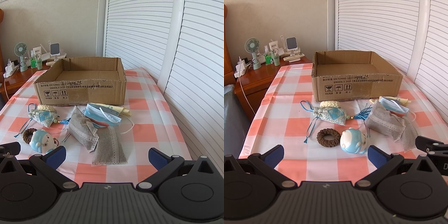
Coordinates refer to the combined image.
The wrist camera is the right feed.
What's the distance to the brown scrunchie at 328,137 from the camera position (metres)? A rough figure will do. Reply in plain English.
The distance from the camera to the brown scrunchie at 328,137 is 0.26 metres.
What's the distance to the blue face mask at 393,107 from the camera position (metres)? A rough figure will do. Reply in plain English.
The distance from the camera to the blue face mask at 393,107 is 0.29 metres.
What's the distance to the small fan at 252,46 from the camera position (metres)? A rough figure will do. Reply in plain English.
The distance from the camera to the small fan at 252,46 is 0.60 metres.
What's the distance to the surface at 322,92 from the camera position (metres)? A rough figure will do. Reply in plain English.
The distance from the camera to the surface at 322,92 is 0.33 metres.
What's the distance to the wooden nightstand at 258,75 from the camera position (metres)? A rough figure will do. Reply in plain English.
The distance from the camera to the wooden nightstand at 258,75 is 0.60 metres.
